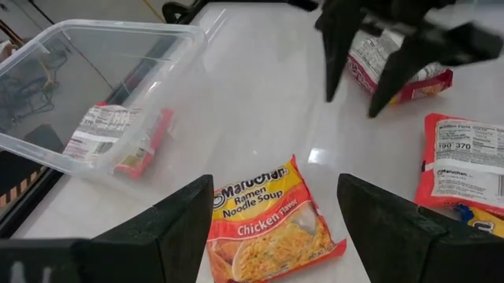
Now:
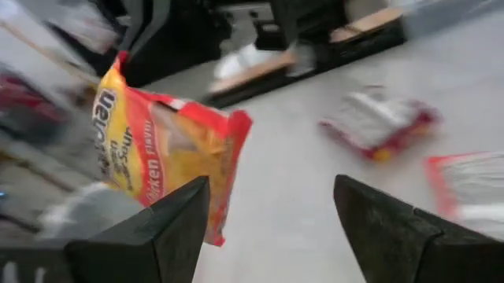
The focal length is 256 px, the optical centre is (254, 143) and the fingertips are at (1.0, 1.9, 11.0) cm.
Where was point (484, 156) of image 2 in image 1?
[482, 125]
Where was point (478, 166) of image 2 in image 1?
[475, 132]
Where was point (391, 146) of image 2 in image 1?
[401, 94]
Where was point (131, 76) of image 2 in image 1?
out of view
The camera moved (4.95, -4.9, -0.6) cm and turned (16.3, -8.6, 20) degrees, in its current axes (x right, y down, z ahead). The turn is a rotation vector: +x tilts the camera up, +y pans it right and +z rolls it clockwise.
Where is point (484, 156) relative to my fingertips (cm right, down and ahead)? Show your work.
Same point in image 1: (482, 125)
Lens distortion: small
With the camera's turn undone = (482, 125) rotated by (-16.3, 8.6, -20) degrees = (543, 104)
Disparity in x = 543 - 484 = 59 px
Pixels from centre = 543 - 254 = 289 px
Depth = (focal length * move right - pixels from centre * move ahead) / disparity = (256 * 4.95 - 289 * (-0.6)) / 59 = (1267.2 - (-173.4)) / 59 = 1440.6 / 59 = 24.4 cm
Right of the camera: about 22.3 cm
Down from the camera: about 1.2 cm
From the fingertips = (right, down, depth) - fingertips = (22.3, 1.2, 24.4) - (1.0, 1.9, 11.0) = (21.3, -0.7, 13.4) cm
Between the fingers? no
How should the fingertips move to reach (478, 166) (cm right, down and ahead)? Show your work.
Same point in image 1: (475, 132)
Lens distortion: small
With the camera's turn undone = (475, 132) rotated by (-16.3, 8.6, -20) degrees = (540, 114)
Disparity in x = 540 - 478 = 62 px
Pixels from centre = 540 - 254 = 286 px
Depth = (focal length * move right - pixels from centre * move ahead) / disparity = (256 * 4.95 - 286 * (-0.6)) / 62 = (1267.2 - (-171.6)) / 62 = 1438.8 / 62 = 23.2 cm
Right of the camera: about 20.6 cm
Down from the camera: about 2.1 cm
From the fingertips = (right, down, depth) - fingertips = (20.6, 2.1, 23.2) - (1.0, 1.9, 11.0) = (19.6, 0.2, 12.2) cm
Between the fingers? no
